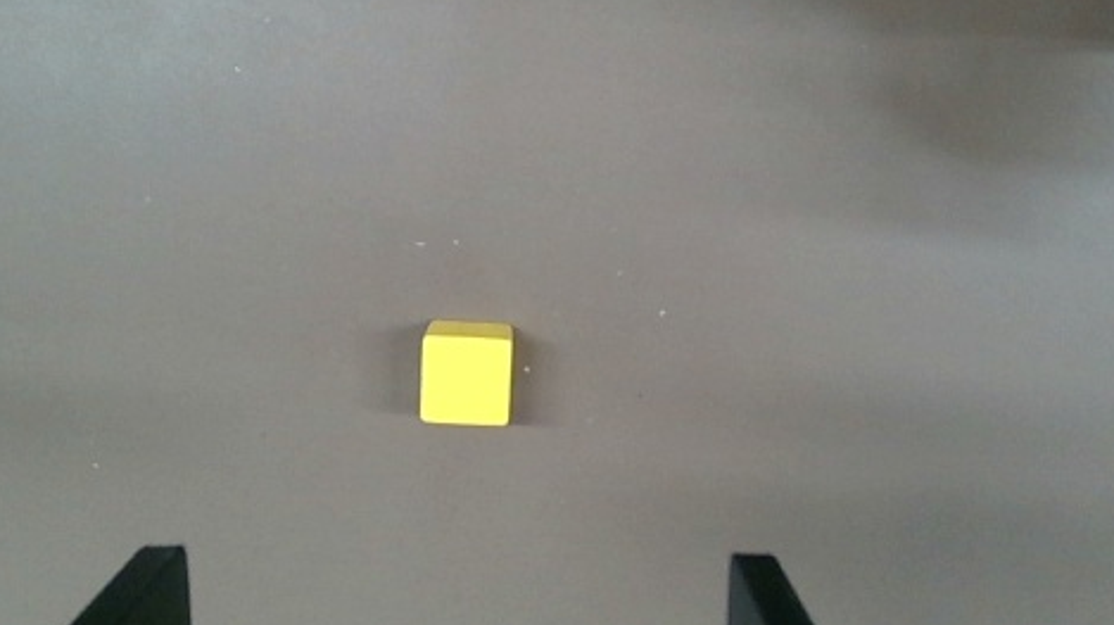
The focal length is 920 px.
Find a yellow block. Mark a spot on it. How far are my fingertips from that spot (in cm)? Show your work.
Where the fingertips would meet: pixel (468, 576), depth ≈ 16.4 cm
Yellow block: pixel (466, 355), depth ≈ 51.1 cm
Ahead = object depth - fingertip depth = 51.1 - 16.4 = 34.7 cm
Right of the fingertips ≈ -2.3 cm
Down from the fingertips ≈ 0.3 cm
Distance = sqrt(ahead^2 + right^2 + down^2) = sqrt(34.7^2 + (-2.3)^2 + 0.3^2) = 34.8 cm
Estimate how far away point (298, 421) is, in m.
0.570
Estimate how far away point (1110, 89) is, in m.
0.544
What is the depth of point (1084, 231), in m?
0.551
